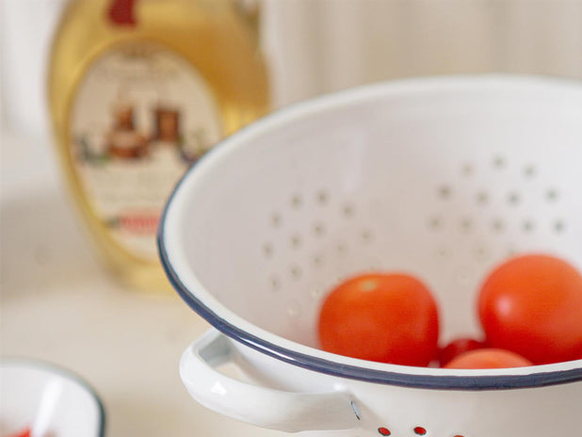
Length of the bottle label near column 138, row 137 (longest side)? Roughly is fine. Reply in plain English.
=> Somewhere around 101 mm.
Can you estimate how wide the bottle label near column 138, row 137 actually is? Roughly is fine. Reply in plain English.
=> 69 mm or so.
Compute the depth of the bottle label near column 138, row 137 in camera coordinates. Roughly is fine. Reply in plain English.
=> The bottle label near column 138, row 137 sits about 739 mm away.
